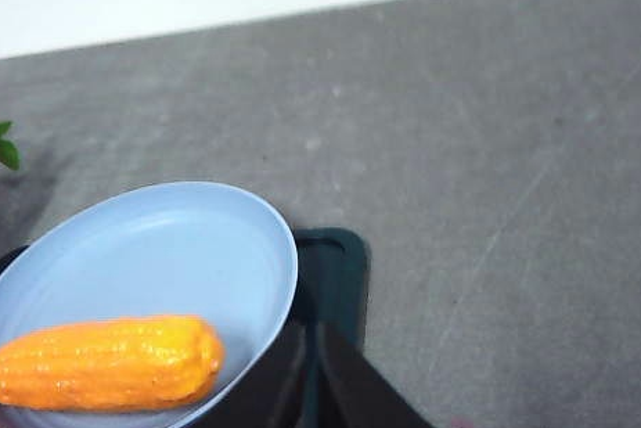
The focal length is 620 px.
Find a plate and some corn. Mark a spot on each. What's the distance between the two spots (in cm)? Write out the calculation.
Plate: pixel (157, 243), depth: about 42.5 cm
Corn: pixel (107, 363), depth: about 30.3 cm
Offset in the image plane: about 4.8 cm
Depth offset = 42.5 - 30.3 = 12.2 cm
Straight-line distance = sqrt(offset in the image plane^2 + depth offset^2) = sqrt(4.8^2 + 12.2^2) = 13.1 cm
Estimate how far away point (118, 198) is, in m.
0.44
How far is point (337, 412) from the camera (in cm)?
8.8
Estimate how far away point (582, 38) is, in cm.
54.9
